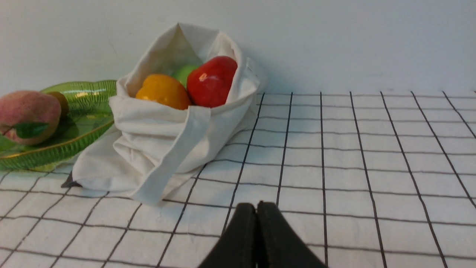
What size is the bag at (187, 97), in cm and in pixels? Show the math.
Real span: about 24.9 cm
Edges: (101, 190), (237, 46)
Apparent span = sqrt((237 - 101)^2 + (190 - 46)^2) = 198 px
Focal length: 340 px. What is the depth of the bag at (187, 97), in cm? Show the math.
Distance = focal length * real span / apparent span = 340 * 24.9 / 198 = 42.8 cm
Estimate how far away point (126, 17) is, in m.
0.553
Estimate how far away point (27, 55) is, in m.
0.615
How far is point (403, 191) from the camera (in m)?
0.363
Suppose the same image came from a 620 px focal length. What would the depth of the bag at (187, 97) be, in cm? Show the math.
Distance = focal length * real span / apparent span = 620 * 24.9 / 198 = 78.0 cm
